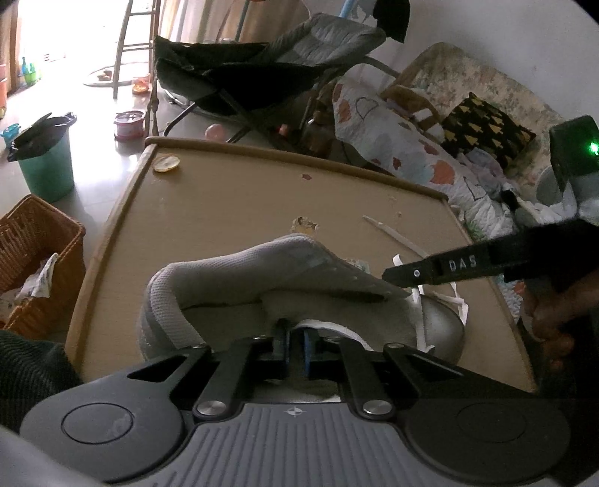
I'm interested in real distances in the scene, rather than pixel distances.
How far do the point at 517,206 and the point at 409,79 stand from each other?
955mm

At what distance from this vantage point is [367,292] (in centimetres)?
16.9

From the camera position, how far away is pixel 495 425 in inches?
1.74

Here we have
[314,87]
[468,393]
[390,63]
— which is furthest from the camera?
[390,63]

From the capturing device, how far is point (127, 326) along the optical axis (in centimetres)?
18.5

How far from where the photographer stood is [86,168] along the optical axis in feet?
2.991

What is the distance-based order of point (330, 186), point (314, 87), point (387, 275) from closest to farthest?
1. point (387, 275)
2. point (330, 186)
3. point (314, 87)

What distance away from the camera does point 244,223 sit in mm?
293

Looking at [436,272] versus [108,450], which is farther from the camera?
[436,272]

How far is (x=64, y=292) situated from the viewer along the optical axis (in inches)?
19.11

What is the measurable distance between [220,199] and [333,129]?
3.745ft

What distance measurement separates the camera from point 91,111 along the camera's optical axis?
1.210m

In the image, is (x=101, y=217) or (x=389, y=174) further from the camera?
(x=389, y=174)

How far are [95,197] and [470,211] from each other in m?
1.290

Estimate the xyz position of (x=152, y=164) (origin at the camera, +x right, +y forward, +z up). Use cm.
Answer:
(-18.6, 31.4, 11.9)

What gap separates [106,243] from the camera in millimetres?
222

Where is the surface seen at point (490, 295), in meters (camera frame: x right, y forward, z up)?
(0.287, 0.347, -0.057)

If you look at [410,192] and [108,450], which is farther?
[410,192]

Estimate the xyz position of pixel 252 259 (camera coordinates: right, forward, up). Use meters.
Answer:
(-0.022, 0.135, -0.001)

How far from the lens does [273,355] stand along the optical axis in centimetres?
9.5

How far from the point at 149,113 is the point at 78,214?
48.8 cm

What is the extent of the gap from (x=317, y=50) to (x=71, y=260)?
43.40 inches

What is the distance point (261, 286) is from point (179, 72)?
2.445 feet
